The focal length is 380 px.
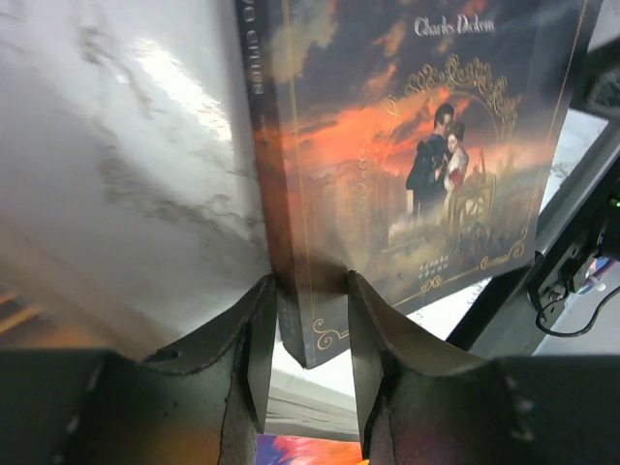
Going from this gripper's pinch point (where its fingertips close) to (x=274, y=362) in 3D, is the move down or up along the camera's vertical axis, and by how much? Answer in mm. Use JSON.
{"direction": "down", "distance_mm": 40}

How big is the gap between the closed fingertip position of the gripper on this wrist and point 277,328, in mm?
35

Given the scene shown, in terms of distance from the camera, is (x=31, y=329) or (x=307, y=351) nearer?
(x=31, y=329)

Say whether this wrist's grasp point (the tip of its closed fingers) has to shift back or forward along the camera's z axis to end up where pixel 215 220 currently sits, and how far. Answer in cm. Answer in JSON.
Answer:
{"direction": "back", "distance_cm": 1.8}

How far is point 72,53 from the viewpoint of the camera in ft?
0.304

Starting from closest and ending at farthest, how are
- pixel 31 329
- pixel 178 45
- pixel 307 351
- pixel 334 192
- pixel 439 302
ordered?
pixel 31 329
pixel 178 45
pixel 334 192
pixel 307 351
pixel 439 302

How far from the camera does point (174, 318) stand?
136mm

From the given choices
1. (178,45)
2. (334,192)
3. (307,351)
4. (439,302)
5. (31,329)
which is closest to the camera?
(31,329)

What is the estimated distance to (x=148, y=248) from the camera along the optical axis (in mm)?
121

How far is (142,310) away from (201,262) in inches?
0.99

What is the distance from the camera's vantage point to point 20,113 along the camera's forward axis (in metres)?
0.091

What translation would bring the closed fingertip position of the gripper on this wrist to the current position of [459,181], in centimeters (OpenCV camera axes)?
(6.2, -4.0, 0.9)

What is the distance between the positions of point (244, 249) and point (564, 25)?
0.153 meters

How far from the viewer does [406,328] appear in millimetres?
89

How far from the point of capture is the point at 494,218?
0.595 ft

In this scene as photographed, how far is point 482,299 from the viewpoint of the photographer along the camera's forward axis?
28.8cm

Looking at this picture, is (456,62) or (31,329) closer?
(31,329)

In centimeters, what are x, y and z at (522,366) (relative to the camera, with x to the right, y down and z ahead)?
(1.8, 1.2, 3.3)

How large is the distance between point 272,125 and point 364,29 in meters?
0.039

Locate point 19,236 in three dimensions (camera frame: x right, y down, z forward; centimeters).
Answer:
(-7.9, 0.1, 10.0)

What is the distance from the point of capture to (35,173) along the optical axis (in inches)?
3.83

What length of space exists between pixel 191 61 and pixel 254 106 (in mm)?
21

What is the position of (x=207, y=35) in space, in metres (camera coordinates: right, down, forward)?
(-0.031, -0.057, 0.108)

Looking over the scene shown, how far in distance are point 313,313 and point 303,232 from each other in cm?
3.5

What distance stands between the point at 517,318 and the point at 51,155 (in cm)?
33.1

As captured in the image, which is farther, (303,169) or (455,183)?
(455,183)

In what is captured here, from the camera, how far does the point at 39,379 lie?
33 millimetres
